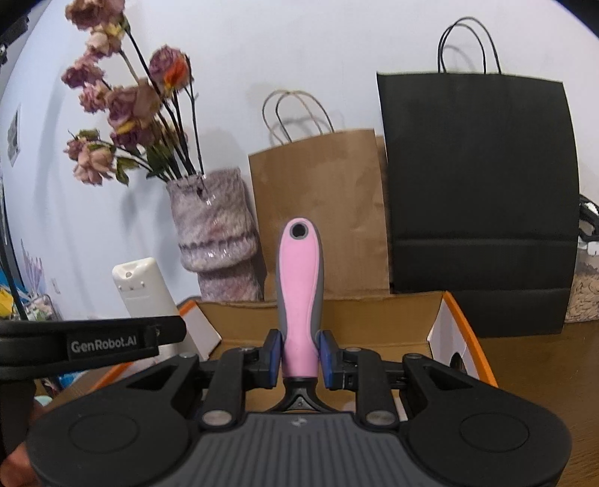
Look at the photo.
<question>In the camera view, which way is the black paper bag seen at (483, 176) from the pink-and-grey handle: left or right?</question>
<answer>right</answer>
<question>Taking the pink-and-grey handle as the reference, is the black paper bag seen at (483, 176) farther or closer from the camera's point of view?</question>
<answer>farther</answer>
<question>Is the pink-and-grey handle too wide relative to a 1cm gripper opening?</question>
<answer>yes</answer>
